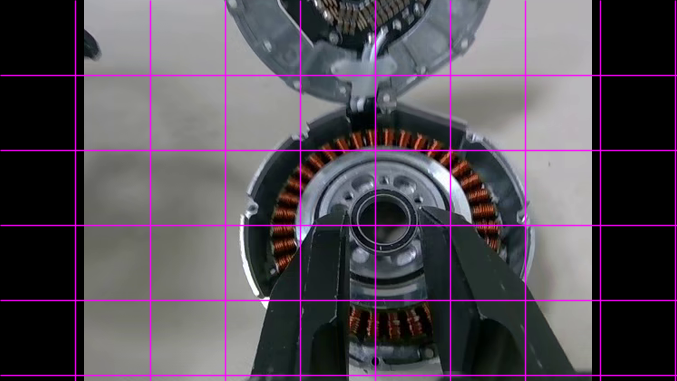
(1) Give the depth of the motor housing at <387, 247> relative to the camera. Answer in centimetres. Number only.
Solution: 11.1
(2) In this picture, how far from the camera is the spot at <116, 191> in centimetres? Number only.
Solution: 17.8
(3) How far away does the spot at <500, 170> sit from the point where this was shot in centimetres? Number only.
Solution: 12.2
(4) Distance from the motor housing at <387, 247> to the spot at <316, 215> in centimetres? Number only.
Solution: 2.7
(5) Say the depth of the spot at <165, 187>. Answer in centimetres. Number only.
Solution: 17.5
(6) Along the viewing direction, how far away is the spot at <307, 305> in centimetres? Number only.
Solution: 6.4
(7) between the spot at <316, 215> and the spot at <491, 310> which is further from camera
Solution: spot at <316, 215>
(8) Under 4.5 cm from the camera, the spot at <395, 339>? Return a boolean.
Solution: False
